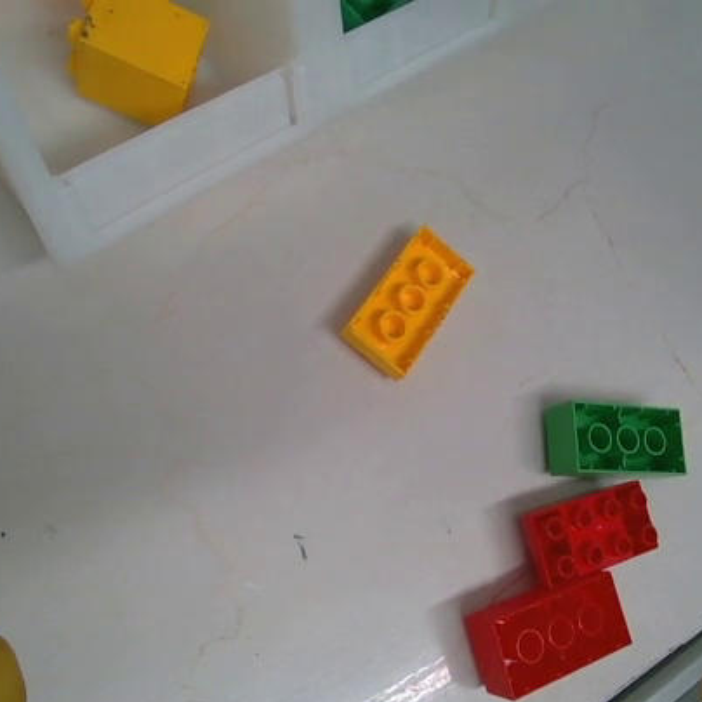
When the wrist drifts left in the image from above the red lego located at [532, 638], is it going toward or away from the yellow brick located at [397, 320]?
Toward
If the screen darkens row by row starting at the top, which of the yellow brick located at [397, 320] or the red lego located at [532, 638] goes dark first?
The yellow brick
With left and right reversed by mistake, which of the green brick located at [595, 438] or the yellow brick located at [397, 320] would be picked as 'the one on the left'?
The green brick
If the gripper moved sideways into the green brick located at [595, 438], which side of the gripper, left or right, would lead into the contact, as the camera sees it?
Right
